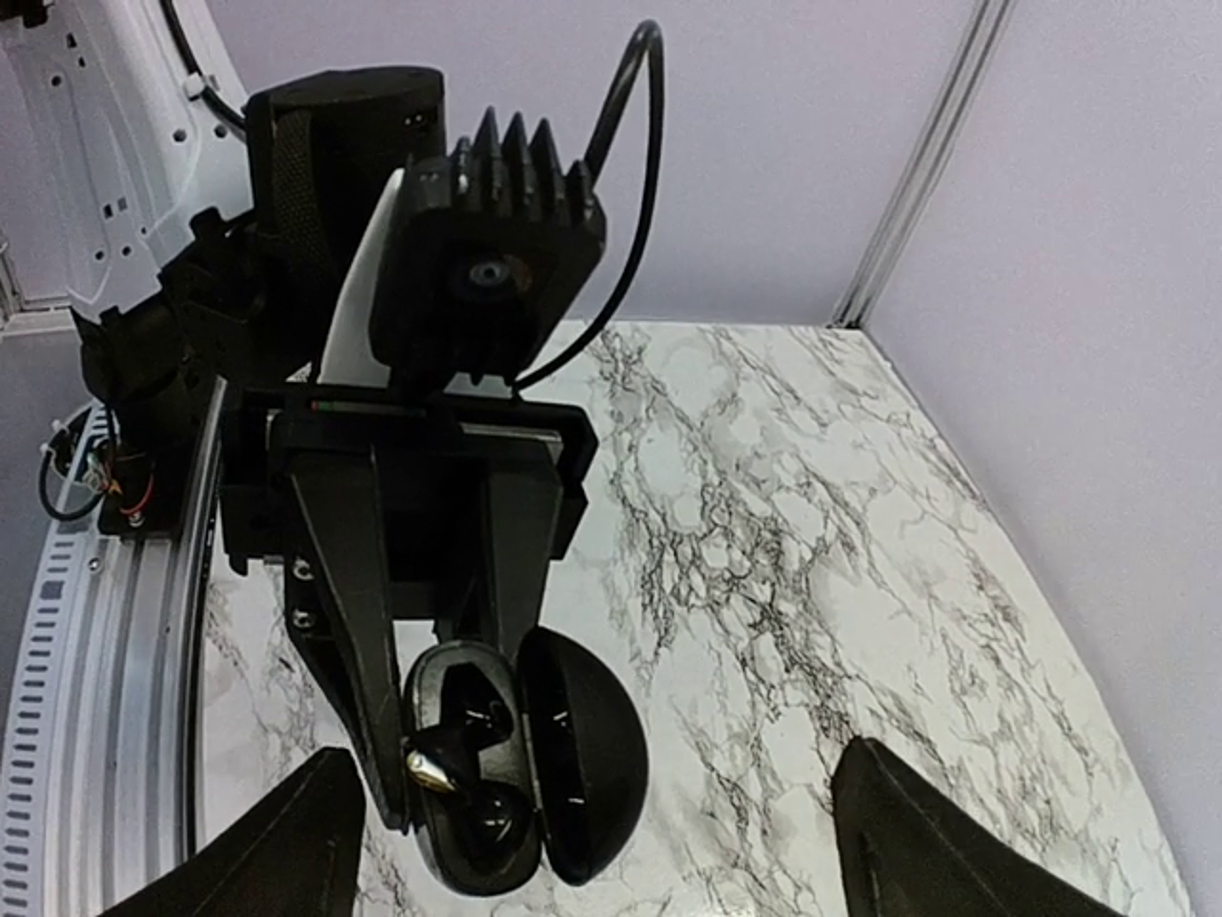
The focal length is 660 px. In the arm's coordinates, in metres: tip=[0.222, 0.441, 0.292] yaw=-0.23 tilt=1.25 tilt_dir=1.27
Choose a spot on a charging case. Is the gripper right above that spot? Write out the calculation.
Charging case: pixel (575, 755)
Going straight down, the gripper lands at: (594, 796)
Offset right in the picture ≈ -0.004 m
Offset up in the picture ≈ 0.006 m
Picture right, in the arm's axes = (cos(yaw), sin(yaw)) = (cos(-0.23), sin(-0.23)) = (0.974, -0.228)
Picture up, in the arm's axes = (-sin(yaw), cos(yaw)) = (0.228, 0.974)
Move = offset right × picture right + offset up × picture up = -0.004 × (0.974, -0.228) + 0.006 × (0.228, 0.974) = (-0.003, 0.007) m
Target = tip + move = (0.222, 0.441) + (-0.003, 0.007) = (0.219, 0.448) m
Length of the move = √((-0.003)² + 0.007²) = 0.008 m
Lined up (within 0.02 m)? 0.008 < 0.02, so yes
